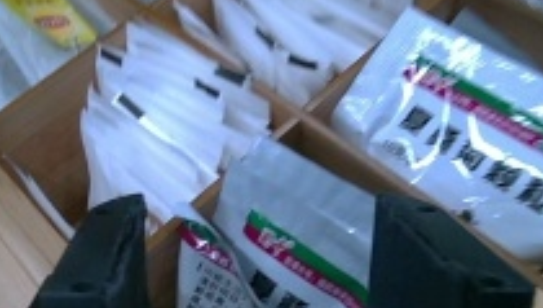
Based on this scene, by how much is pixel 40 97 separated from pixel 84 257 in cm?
11.0

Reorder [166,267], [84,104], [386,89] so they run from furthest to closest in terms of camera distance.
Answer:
[84,104]
[386,89]
[166,267]

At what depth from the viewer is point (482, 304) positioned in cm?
7.0

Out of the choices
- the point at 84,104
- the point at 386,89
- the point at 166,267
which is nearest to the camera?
the point at 166,267

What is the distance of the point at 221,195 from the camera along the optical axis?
14.1 cm

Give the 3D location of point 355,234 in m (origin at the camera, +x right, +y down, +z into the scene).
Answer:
(0.019, 0.018, 0.130)

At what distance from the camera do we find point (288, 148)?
15.2 cm

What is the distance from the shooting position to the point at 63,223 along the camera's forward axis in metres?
0.141

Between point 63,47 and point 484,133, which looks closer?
point 484,133

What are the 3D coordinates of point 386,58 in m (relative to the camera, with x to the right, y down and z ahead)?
(0.031, -0.026, 0.161)

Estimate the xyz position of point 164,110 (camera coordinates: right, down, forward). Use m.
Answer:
(-0.031, -0.013, 0.162)

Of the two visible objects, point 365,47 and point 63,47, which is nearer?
point 365,47

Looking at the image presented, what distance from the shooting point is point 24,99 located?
0.547 feet

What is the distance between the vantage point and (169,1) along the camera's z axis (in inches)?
7.38

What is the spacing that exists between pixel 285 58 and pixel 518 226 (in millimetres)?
77

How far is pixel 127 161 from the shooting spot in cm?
15.7

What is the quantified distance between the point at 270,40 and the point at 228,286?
74mm

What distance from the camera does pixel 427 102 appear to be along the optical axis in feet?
0.511

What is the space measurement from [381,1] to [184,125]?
80mm

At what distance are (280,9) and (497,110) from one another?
0.072m

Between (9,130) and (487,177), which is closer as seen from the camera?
(487,177)

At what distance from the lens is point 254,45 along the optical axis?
178mm

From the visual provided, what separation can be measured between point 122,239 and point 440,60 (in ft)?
0.352
